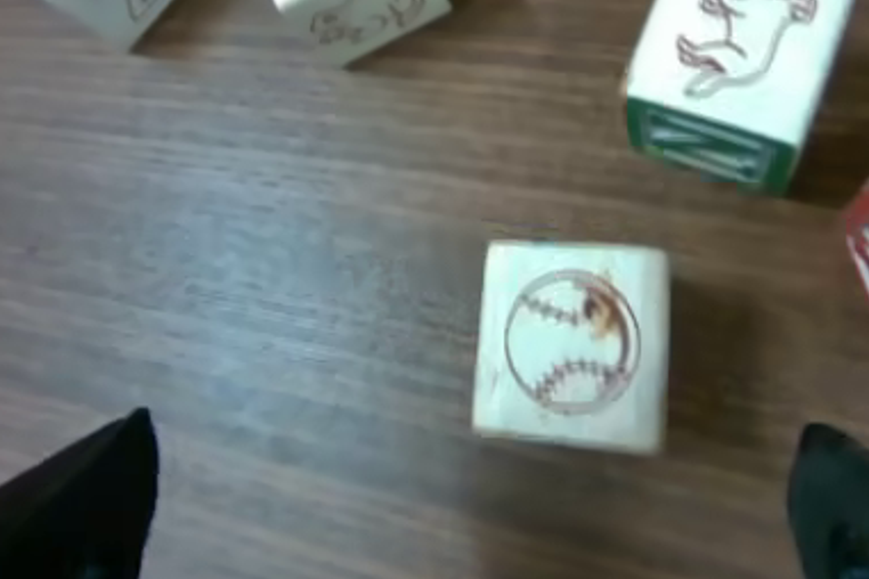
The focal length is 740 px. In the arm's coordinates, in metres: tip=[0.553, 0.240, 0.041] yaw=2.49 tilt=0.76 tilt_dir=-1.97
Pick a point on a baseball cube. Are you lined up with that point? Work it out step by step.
Baseball cube: pixel (575, 347)
Going straight down, the gripper lands at: (500, 455)
Error right in the image ≈ 0.011 m
Error up in the image ≈ 0.016 m
Image right, in the arm's axes = (cos(yaw), sin(yaw)) = (cos(2.49), sin(2.49)) = (-0.795, 0.606)
Image up, in the arm's axes = (-sin(yaw), cos(yaw)) = (-0.606, -0.795)
Move = error right × image right + error up × image up = 0.011 × (-0.795, 0.606) + 0.016 × (-0.606, -0.795) = (-0.018, -0.006) m
Goal = tip + move = (0.553, 0.240) + (-0.018, -0.006) = (0.535, 0.234) m
Distance to move = √((-0.018)² + (-0.006)²) = 0.019 m
Lined up (within 0.02 m)? 0.019 < 0.02, so yes
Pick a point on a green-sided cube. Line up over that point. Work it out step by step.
Green-sided cube: pixel (735, 53)
Going straight down, the gripper lands at: (500, 455)
Error right in the image ≈ 0.039 m
Error up in the image ≈ 0.063 m
Image right, in the arm's axes = (cos(yaw), sin(yaw)) = (cos(2.49), sin(2.49)) = (-0.795, 0.606)
Image up, in the arm's axes = (-sin(yaw), cos(yaw)) = (-0.606, -0.795)
Move = error right × image right + error up × image up = 0.039 × (-0.795, 0.606) + 0.063 × (-0.606, -0.795) = (-0.069, -0.026) m
Goal = tip + move = (0.553, 0.240) + (-0.069, -0.026) = (0.484, 0.214) m
Distance to move = √((-0.069)² + (-0.026)²) = 0.074 m
Lined up to begin with (within 0.02 m)? 0.074 ≥ 0.02, so no
